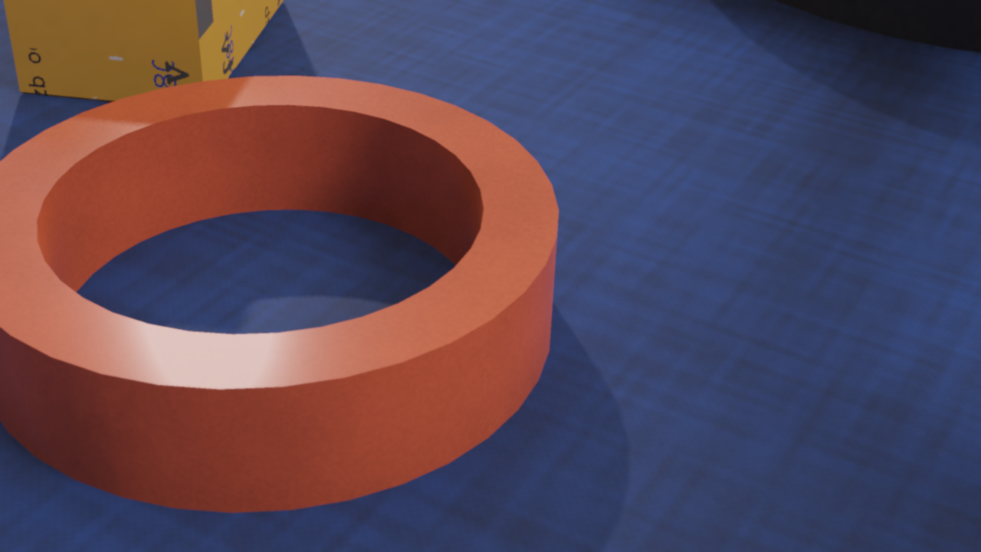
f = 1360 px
**At what distance from the camera does point (246, 48) appear? Answer in millimetres. A rough figure will do.**
approx. 341 mm

**So which is further, point (466, 307) or point (841, 263)?**
point (841, 263)

**quick check: point (0, 3) or point (284, 199) closer to cam?**
point (284, 199)

**Tell me the distance between the camera and point (70, 50). Answer in millimetres. A rough figure will do.**
approx. 312 mm

**Can you tell how far point (538, 156) is from the camera? Answer in millimetres. A rough figure will do.**
approx. 303 mm

**I need the actual distance from point (284, 199) to point (70, 50), not the on-screen one. Answer in millimetres. A rough figure will do.**
approx. 72 mm

